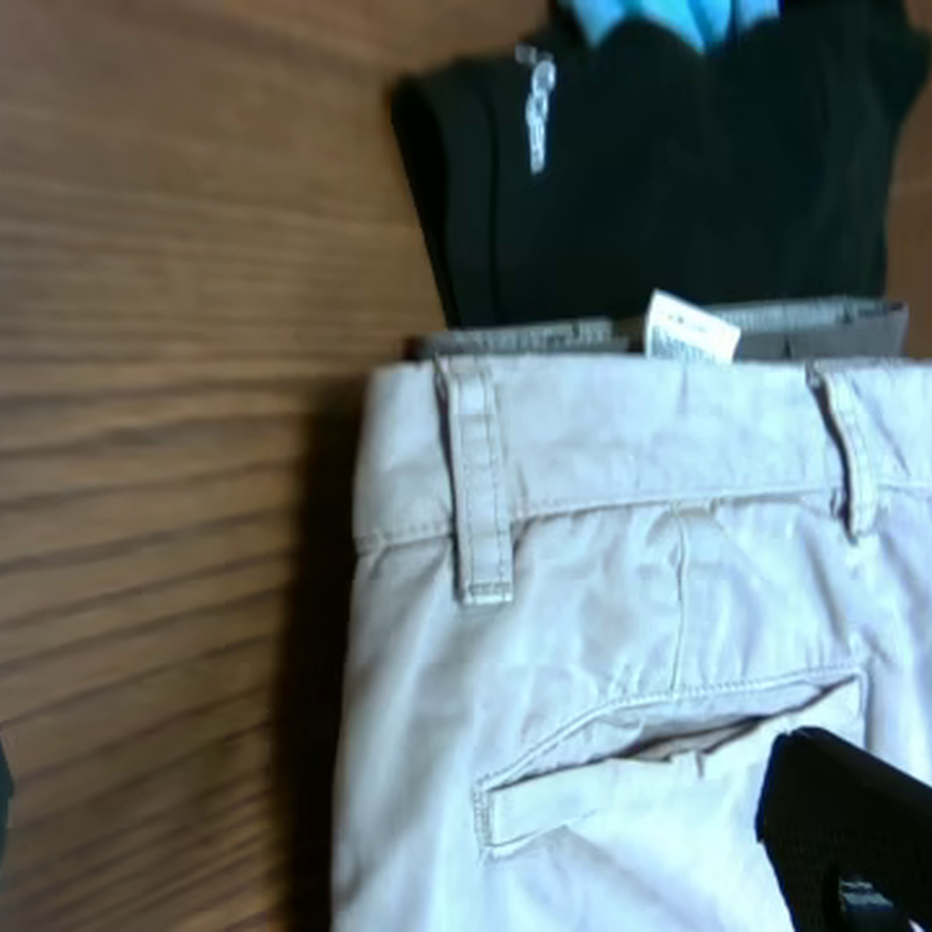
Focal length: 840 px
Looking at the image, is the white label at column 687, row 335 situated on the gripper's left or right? right
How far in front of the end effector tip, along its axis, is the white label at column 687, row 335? 16.6cm
